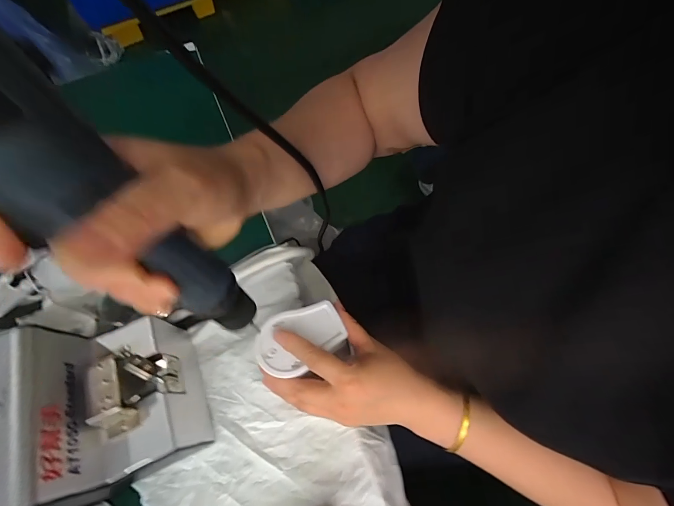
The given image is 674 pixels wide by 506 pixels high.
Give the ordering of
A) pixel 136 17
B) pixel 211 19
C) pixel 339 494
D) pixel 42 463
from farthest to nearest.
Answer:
pixel 211 19, pixel 136 17, pixel 339 494, pixel 42 463

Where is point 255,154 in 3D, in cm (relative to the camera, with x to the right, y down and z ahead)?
(-5.5, -6.7, 21.4)

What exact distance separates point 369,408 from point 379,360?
0.138 feet

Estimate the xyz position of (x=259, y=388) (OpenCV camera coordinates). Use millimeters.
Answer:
(-84, 148, 343)

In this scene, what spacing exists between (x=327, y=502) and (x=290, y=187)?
29.0 cm

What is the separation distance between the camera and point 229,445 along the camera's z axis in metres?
0.321

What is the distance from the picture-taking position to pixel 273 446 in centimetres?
31.8

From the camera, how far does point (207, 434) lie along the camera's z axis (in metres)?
0.321

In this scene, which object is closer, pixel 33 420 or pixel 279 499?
pixel 33 420

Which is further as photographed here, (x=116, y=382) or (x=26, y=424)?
(x=116, y=382)

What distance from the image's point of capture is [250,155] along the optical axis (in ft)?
0.696

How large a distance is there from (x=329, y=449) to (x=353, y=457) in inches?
0.99

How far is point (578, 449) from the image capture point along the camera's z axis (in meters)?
0.219

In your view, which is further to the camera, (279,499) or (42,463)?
(279,499)

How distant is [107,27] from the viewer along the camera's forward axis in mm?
1585

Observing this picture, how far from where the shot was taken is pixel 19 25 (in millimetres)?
827

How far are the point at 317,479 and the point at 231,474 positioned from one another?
0.280 feet

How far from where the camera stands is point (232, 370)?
35.1 cm

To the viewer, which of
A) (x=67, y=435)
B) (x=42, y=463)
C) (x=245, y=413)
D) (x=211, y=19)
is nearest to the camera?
(x=42, y=463)

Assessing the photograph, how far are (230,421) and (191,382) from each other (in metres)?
0.060

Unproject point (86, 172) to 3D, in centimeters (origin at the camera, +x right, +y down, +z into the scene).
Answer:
(-10.1, -3.2, 12.7)

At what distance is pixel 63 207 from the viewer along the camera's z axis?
12.9cm

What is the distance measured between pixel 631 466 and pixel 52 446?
0.385 meters
